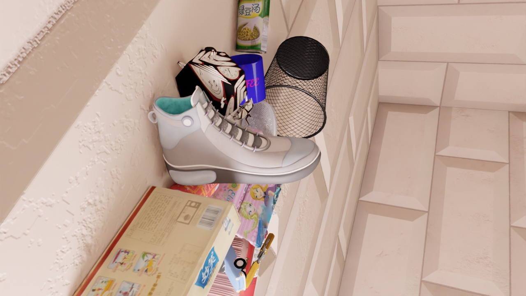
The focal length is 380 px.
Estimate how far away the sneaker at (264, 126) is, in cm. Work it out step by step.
Opposite edges: (249, 113), (278, 186)
Actual size across the line of sight ≈ 18.6 cm
Size in the image = √((278 − 249)² + (186 − 113)²) = 79 px
Distance from the camera = focal length × actual size / size in the image = 380 × 18.6 / 79 = 89.5 cm
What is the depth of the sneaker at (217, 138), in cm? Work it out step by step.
Opposite edges: (154, 100), (309, 174)
Actual size across the line of sight ≈ 26.7 cm
Size in the image = √((309 − 154)² + (174 − 100)²) = 172 px
Distance from the camera = focal length × actual size / size in the image = 380 × 26.7 / 172 = 59.0 cm
